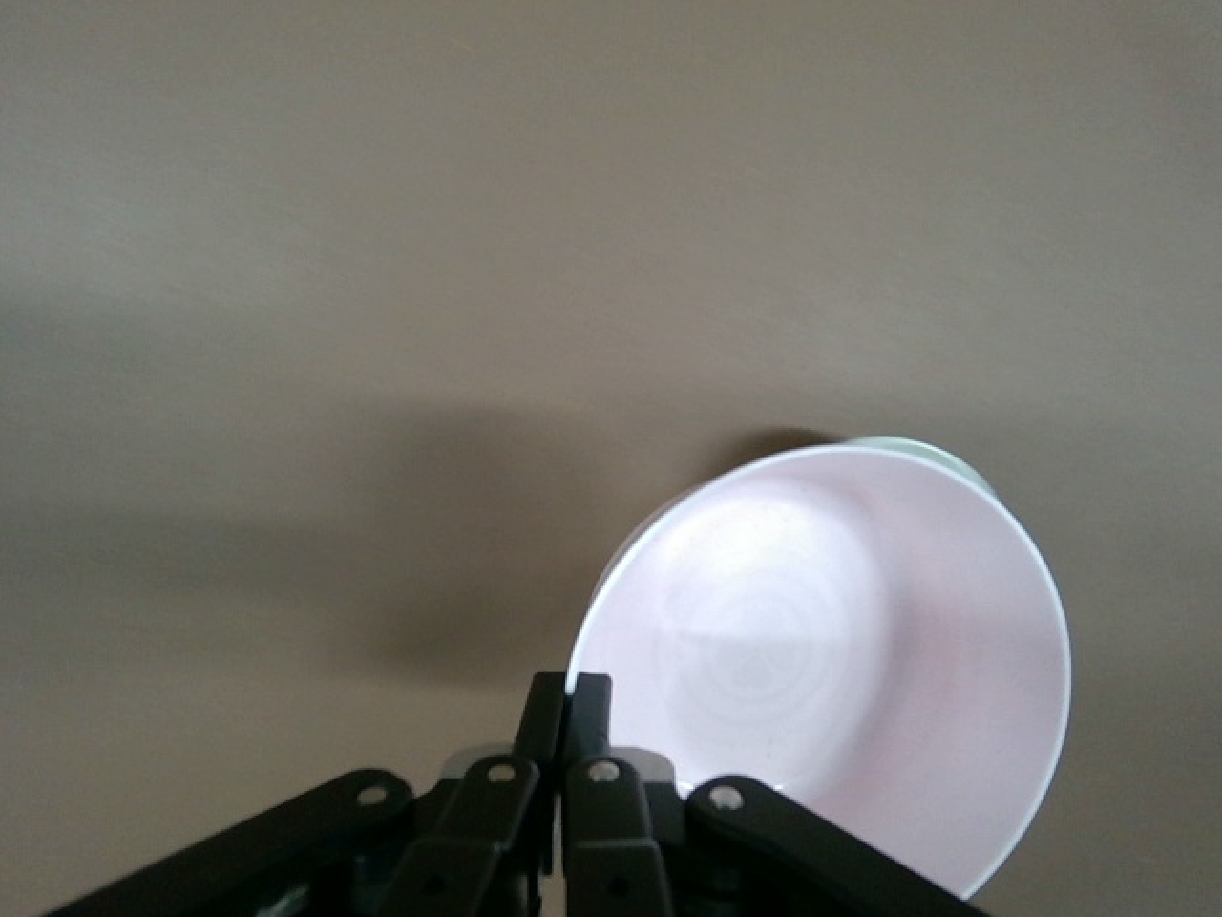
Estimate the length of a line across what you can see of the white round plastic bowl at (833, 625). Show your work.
True size ≈ 10.5 cm
Opposite edges: (623, 548), (1066, 717)
Size in the image = √((1066 - 623)² + (717 - 548)²) = 474 px
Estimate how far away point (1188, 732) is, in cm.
37.4
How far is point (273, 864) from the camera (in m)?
0.097
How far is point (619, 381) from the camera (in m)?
0.303
